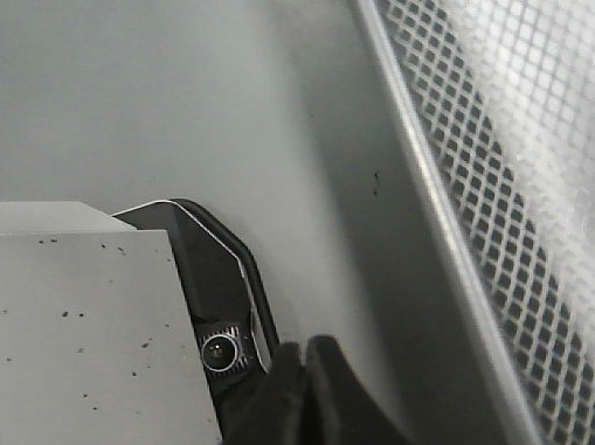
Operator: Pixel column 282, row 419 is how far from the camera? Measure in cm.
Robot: Roughly 8 cm.
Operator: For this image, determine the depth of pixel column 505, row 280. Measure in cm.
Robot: Roughly 21 cm.
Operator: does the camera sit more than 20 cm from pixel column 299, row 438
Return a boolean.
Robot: False
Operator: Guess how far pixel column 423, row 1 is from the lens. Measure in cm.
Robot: Roughly 24 cm.
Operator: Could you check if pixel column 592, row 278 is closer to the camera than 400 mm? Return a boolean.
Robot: True
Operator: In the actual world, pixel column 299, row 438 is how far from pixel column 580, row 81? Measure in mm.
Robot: Roughly 190 mm.
